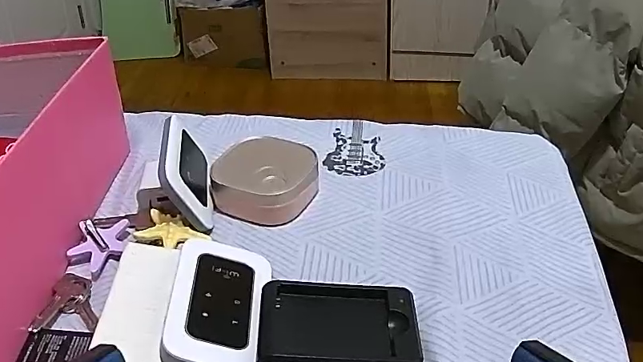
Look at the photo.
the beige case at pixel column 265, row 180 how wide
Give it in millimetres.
78 millimetres
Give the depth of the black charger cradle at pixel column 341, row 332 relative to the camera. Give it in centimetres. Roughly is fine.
33 centimetres
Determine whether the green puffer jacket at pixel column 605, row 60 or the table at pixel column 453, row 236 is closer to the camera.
The table
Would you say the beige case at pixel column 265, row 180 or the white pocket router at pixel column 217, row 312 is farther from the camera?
The beige case
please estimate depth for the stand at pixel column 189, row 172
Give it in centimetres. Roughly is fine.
42 centimetres
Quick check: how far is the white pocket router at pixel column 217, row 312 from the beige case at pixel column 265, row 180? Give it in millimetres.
126 millimetres
